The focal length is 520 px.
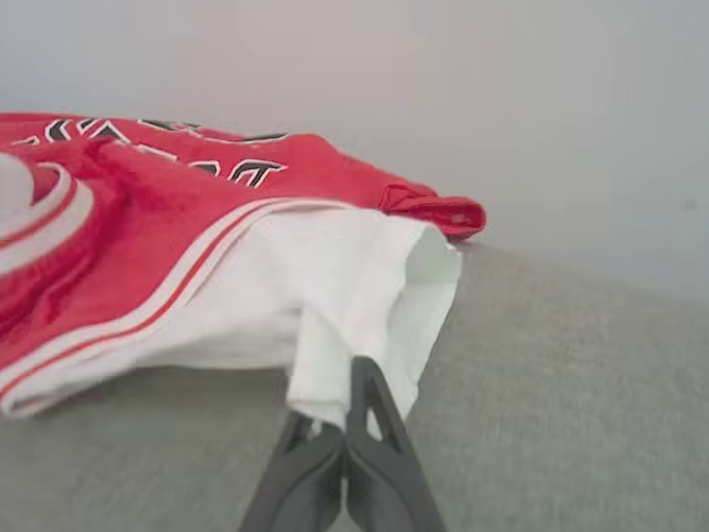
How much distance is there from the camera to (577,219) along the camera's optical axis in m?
0.418

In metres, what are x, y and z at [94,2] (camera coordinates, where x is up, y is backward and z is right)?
(0.218, -0.430, -0.215)

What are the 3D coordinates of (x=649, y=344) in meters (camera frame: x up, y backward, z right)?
(-0.034, -0.225, 0.126)

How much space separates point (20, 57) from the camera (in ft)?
1.601

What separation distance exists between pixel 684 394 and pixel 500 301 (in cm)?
7.8

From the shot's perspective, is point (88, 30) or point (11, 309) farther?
point (88, 30)

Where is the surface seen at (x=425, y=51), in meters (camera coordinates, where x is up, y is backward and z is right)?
(0.151, -0.375, 0.050)

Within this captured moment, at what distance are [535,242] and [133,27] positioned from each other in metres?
0.381

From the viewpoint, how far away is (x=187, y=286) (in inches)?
7.31

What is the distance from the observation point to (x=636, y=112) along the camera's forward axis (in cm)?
35.6

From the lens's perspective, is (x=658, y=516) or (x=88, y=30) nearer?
(x=658, y=516)

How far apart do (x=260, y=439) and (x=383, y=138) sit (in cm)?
30.7

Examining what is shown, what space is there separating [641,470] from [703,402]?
1.93 inches

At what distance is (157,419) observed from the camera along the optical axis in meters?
0.171

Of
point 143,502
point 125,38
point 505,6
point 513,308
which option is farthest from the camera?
point 125,38

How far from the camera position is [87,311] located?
0.611 feet

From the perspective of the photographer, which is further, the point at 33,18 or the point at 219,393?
the point at 33,18

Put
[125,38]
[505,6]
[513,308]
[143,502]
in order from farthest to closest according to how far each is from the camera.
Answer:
1. [125,38]
2. [505,6]
3. [513,308]
4. [143,502]

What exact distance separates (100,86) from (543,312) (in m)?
0.444

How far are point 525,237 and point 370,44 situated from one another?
7.81 inches

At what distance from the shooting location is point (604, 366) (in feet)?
0.692

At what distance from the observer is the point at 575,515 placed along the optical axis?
160 mm

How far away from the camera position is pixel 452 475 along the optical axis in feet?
0.547
